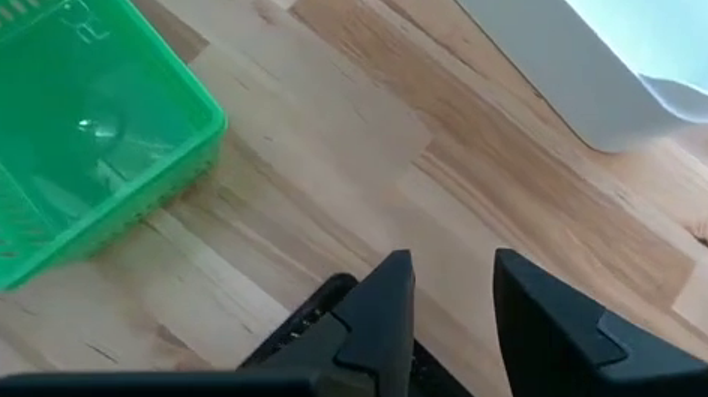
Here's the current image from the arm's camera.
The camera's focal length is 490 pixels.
The point at <539, 59> is at a depth of 26.2 cm.
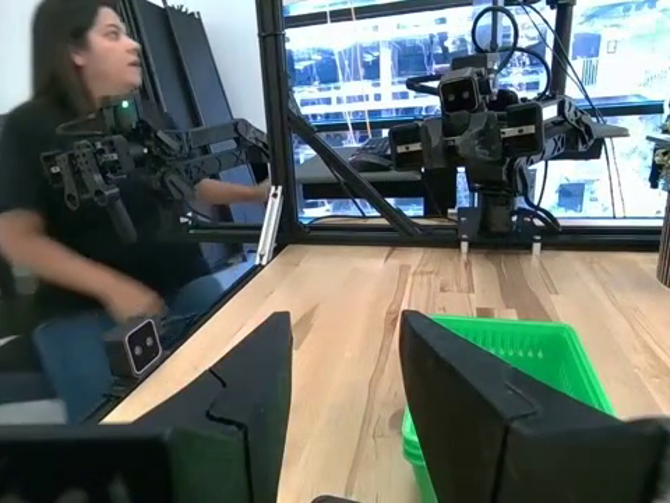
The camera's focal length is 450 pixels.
The point at <473, 246> is at a depth of 75.3 cm.
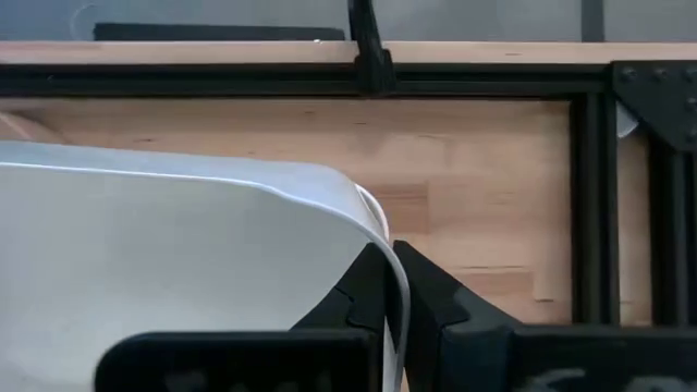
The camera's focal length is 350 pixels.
The point at <147, 122> is at a depth of 26.3 cm.
